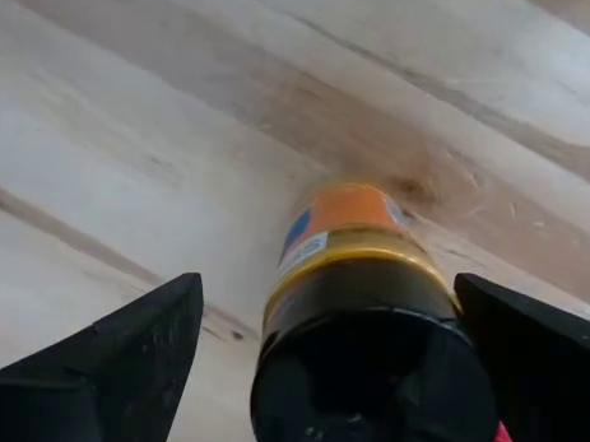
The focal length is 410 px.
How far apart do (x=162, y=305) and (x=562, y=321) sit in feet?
0.25

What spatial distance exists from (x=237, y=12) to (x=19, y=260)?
0.504 ft

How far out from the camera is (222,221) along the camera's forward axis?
0.605 ft

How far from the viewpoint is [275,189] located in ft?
0.59

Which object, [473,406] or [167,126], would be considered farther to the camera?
[167,126]

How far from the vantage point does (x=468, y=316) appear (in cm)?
10.0

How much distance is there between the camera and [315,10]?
15.7 cm

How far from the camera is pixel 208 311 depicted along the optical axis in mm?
198

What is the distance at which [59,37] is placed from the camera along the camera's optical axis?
166 mm

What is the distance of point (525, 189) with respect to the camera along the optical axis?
17.2 cm

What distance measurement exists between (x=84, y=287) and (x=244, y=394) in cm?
9.5

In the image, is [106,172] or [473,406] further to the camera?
[106,172]

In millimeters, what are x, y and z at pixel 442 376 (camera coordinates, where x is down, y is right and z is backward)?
(30, 28, -79)

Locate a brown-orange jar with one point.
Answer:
(351, 264)

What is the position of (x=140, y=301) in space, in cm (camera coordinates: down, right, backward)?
(1.7, -3.2, -8.5)

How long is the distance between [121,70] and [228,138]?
0.05 metres

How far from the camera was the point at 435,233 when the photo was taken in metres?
0.18

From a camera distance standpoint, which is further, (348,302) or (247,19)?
(247,19)
